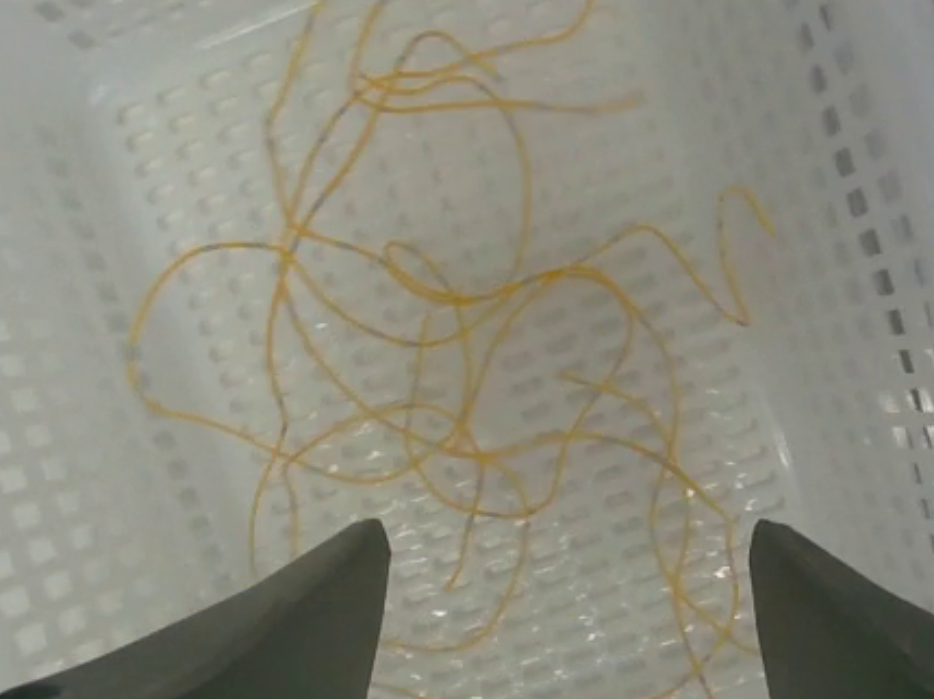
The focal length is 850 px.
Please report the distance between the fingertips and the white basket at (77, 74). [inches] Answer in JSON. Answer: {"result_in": 9.8}
